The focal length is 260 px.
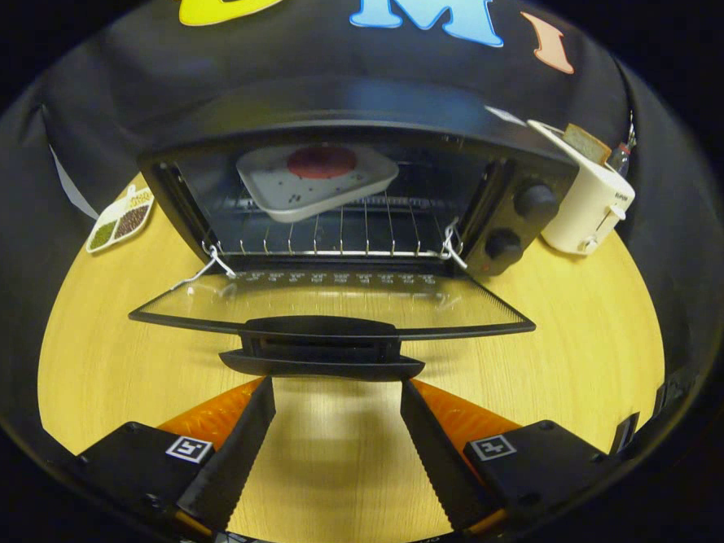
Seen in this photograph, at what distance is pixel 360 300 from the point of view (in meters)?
0.258

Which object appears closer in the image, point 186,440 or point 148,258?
point 186,440

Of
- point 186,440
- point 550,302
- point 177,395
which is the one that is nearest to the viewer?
point 186,440

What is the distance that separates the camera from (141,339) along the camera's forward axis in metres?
0.213

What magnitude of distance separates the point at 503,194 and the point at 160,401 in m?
0.381

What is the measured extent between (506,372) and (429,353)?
86mm

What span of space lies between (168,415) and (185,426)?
0.162 metres

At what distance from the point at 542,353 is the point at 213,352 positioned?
1.137 feet

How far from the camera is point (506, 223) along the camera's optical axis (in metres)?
0.204

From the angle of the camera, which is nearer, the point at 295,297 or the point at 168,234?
the point at 295,297

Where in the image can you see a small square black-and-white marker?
[189, 448]

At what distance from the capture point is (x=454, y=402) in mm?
109

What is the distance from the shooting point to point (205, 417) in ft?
0.273

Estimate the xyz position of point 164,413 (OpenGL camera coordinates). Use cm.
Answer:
(-18.7, -15.8, -15.9)

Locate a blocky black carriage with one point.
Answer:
[139,467]

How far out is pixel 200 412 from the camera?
8.6cm

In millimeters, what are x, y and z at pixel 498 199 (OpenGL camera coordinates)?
(113, 68, -187)

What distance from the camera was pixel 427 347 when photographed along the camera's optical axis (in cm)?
23.4

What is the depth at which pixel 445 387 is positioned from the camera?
0.204m
